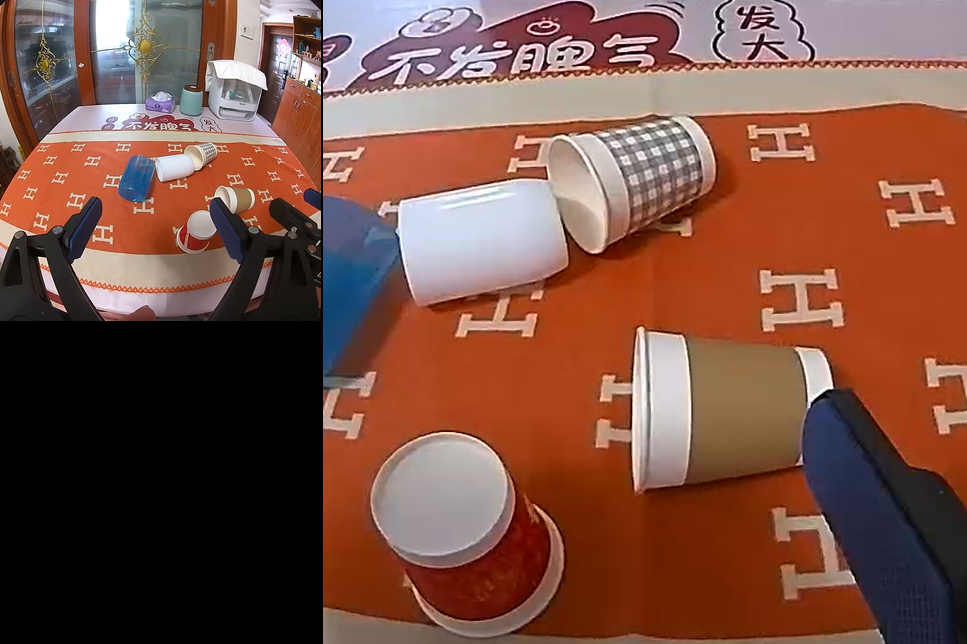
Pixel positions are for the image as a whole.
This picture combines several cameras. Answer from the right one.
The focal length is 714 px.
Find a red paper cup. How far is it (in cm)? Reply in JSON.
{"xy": [471, 539], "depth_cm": 23.7}
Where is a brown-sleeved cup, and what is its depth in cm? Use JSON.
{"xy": [726, 405], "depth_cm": 28.7}
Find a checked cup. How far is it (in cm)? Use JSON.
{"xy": [633, 174], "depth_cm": 41.3}
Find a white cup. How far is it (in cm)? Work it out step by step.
Location: (483, 238)
Endpoints: (400, 255), (563, 226)
Span in the image = √((563 − 400)² + (255 − 226)²) = 166 px
True span ≈ 9.5 cm
Distance = focal length × true span ÷ span in the image = 714 × 9.5 ÷ 166 = 40.9 cm
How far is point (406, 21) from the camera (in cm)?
76.6
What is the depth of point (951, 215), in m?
0.423
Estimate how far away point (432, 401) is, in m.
0.380
